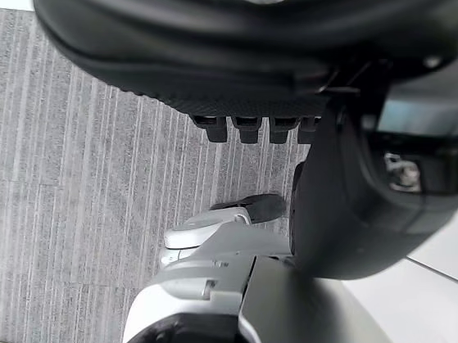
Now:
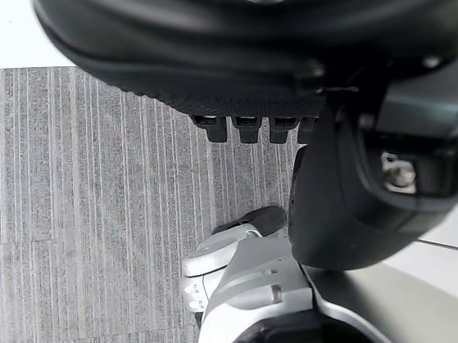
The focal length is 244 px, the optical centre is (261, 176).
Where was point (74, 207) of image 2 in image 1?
[83, 159]
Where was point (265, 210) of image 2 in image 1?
[265, 197]
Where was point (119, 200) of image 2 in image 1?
[126, 161]
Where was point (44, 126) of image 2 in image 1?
[67, 75]
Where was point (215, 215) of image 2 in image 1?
[216, 193]
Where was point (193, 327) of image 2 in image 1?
hidden
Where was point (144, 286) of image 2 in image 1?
[137, 247]
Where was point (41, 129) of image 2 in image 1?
[63, 78]
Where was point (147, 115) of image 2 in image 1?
hidden
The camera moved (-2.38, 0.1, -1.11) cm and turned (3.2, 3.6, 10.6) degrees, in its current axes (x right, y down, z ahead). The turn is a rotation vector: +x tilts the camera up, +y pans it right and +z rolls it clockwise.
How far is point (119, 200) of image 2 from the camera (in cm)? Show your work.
In image 1: (126, 161)
Lens distortion: small
Without the rotation = (126, 161) rotated by (-3.2, -3.6, -10.6) degrees = (106, 202)
Disparity in x = 106 - 119 = -13 px
Pixels from centre = 106 - 261 = -155 px
Depth = (focal length * move right - pixels from centre * move ahead) / disparity = (244 * (-2.38) - (-155) * (-1.11)) / (-13) = (-580.72 - 172.05) / (-13) = -752.77 / (-13) = 57.9 cm
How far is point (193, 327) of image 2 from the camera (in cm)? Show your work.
In image 1: hidden, so can't triangulate
Depth ≈ 59.1 cm
